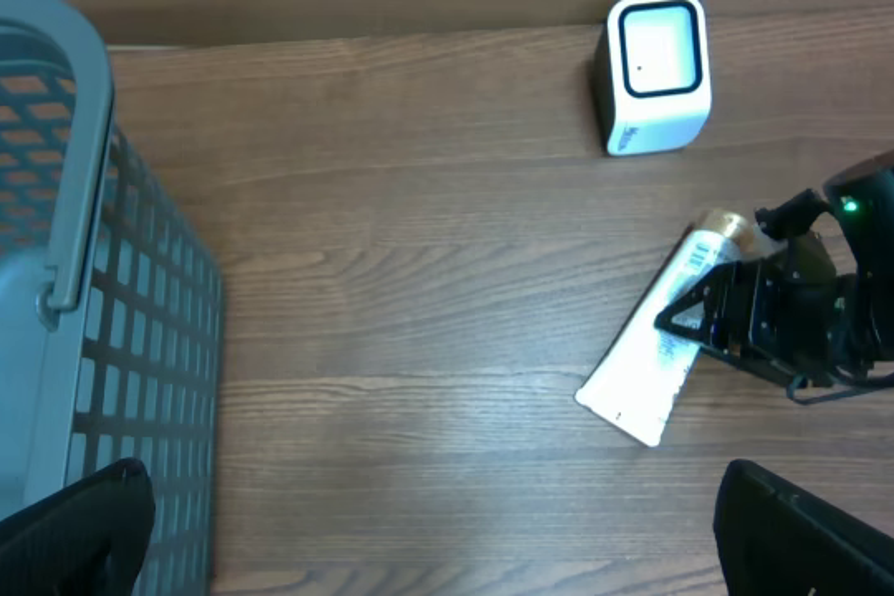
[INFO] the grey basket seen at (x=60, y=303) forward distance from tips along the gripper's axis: 131 mm
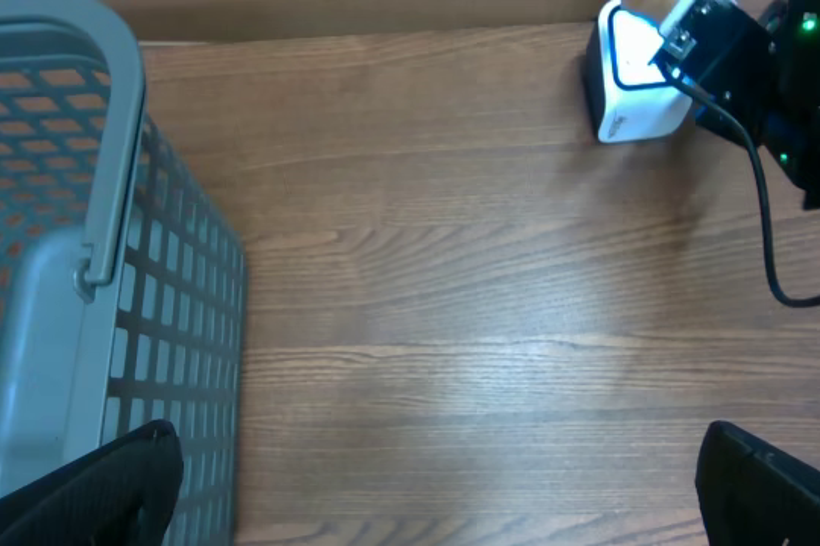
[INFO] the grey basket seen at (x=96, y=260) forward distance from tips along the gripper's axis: 136 mm
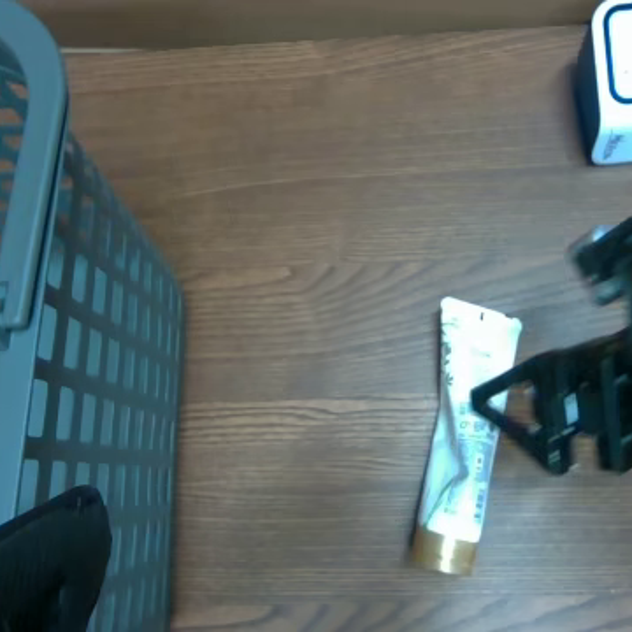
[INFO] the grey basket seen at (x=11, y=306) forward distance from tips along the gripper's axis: 135 mm
